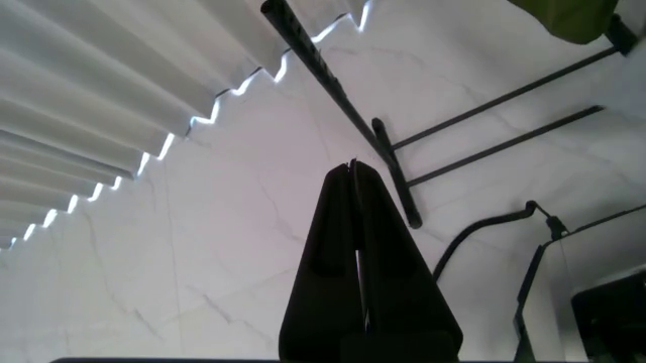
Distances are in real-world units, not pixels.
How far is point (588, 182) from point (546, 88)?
308mm

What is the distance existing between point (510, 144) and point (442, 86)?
31.0cm

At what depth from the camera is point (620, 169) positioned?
2.762 feet

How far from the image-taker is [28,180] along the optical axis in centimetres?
154.2

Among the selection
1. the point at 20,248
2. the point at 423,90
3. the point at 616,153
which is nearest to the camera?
the point at 616,153

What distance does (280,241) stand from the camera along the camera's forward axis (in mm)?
1236

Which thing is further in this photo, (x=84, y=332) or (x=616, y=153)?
(x=84, y=332)

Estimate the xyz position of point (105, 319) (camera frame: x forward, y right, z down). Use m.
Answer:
(1.513, -1.019, 0.637)

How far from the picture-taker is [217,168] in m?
1.47

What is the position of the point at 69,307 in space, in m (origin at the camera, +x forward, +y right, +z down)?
(1.640, -1.291, 0.630)

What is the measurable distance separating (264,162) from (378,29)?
2.319ft

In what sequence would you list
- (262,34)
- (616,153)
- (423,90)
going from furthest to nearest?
1. (262,34)
2. (423,90)
3. (616,153)

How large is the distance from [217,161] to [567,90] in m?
1.32

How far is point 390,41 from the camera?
1.28 meters

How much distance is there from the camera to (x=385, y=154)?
1021 mm

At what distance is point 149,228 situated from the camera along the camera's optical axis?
60.81 inches

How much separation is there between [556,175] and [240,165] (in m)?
1.13

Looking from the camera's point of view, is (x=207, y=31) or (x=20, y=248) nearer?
(x=207, y=31)

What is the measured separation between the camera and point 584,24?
0.52 meters

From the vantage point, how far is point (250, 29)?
4.241 ft

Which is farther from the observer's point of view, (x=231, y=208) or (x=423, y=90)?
(x=231, y=208)

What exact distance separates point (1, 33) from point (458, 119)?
1429mm

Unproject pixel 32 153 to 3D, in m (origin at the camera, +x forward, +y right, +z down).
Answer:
(1.367, -1.232, -0.126)
